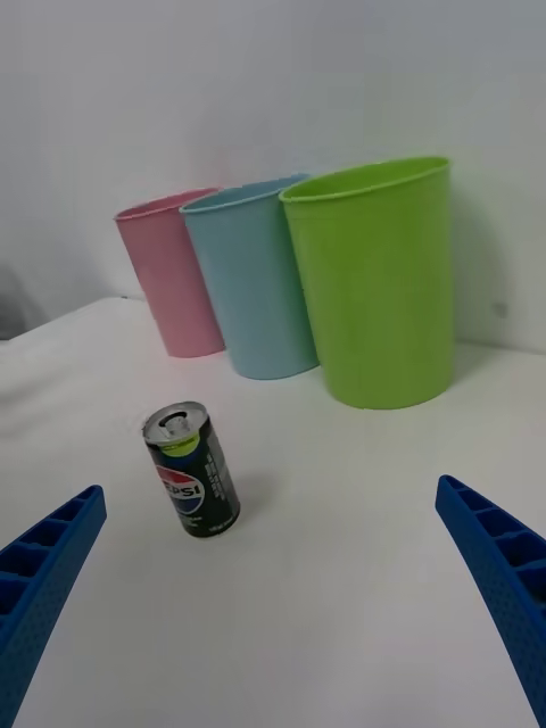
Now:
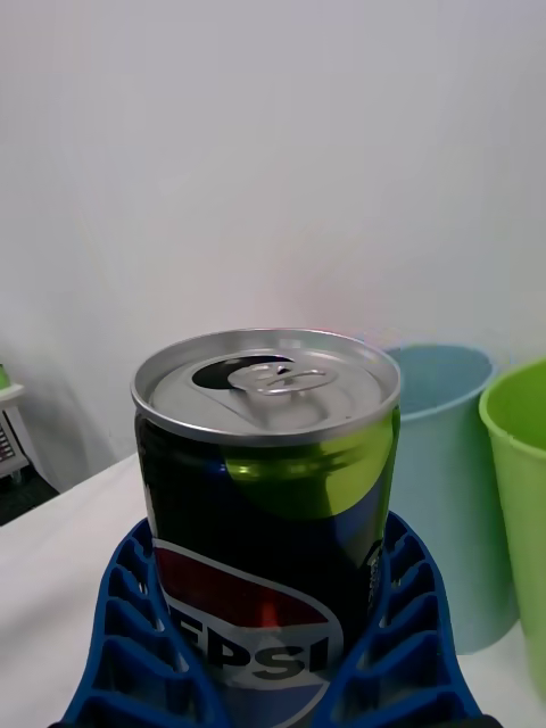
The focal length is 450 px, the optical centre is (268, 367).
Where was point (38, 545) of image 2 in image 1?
out of view
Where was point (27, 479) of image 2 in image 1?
out of view
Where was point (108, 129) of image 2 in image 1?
out of view
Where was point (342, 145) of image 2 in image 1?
[220, 11]
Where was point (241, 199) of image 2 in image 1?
[149, 60]
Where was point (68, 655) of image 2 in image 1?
[26, 412]
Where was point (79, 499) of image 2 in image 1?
[26, 339]
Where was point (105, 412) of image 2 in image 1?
[45, 285]
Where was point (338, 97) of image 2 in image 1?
out of view
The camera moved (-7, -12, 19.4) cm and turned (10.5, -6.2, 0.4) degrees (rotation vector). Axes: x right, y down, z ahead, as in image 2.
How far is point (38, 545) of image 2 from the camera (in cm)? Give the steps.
Match in image 1: out of view, so can't triangulate
Estimated depth ≈ 71.1 cm
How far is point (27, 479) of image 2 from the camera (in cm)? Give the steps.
Match in image 1: out of view, so can't triangulate
Estimated depth ≈ 203.2 cm
